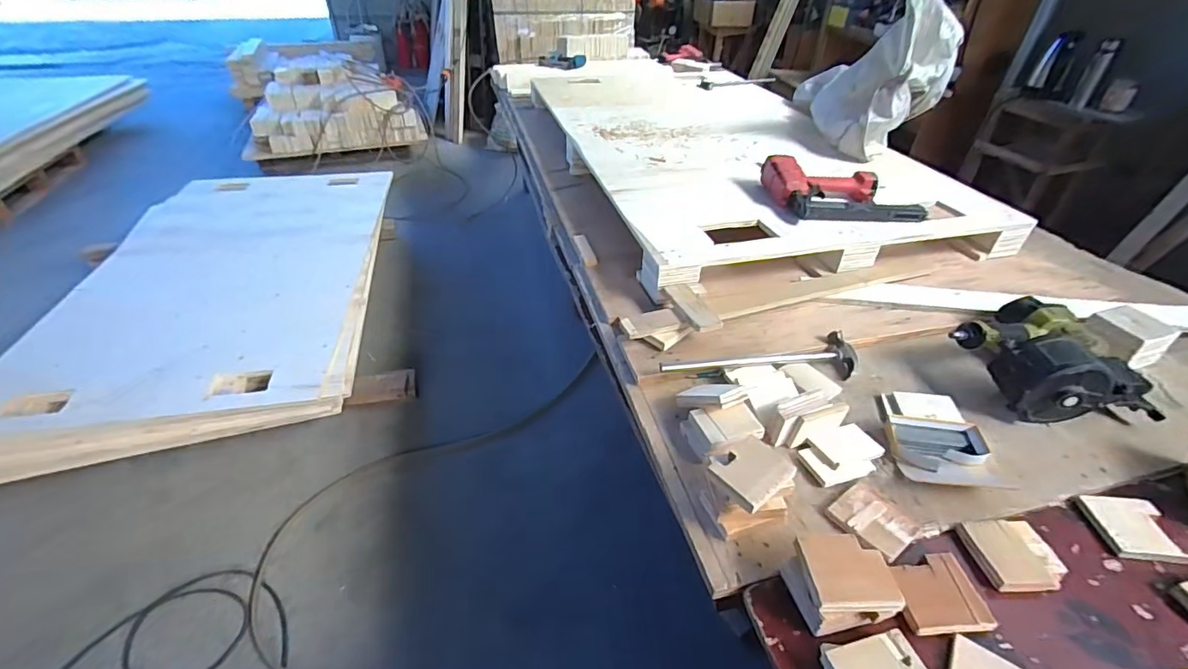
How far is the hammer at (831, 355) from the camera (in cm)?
89.2
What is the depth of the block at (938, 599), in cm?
60.1
